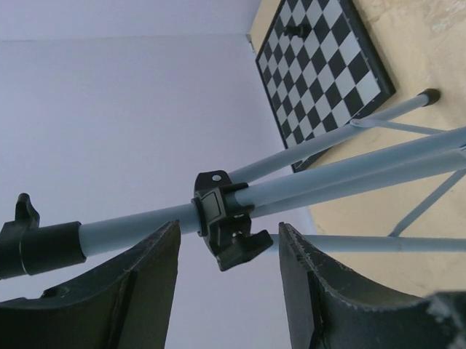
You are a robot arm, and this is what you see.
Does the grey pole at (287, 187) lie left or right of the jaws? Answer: right
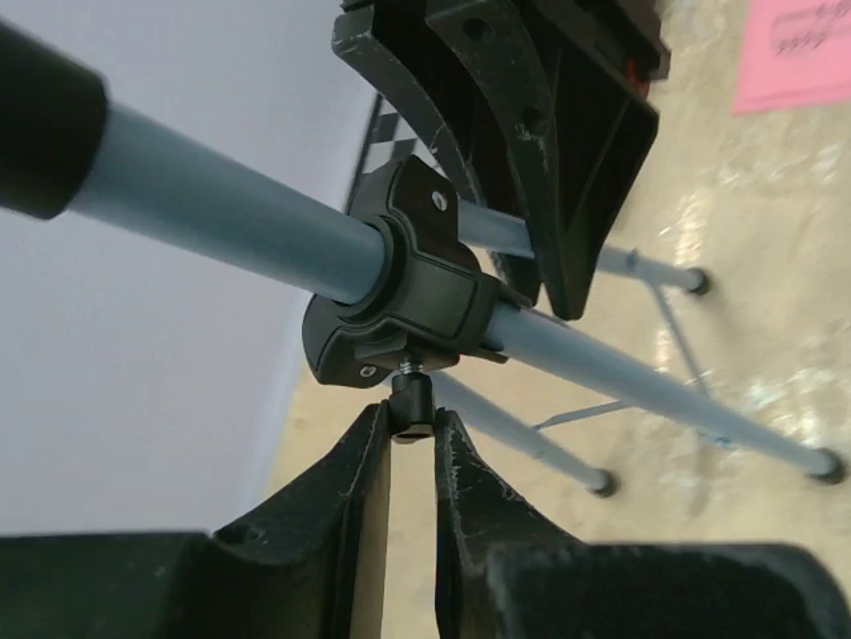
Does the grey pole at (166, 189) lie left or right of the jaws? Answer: left
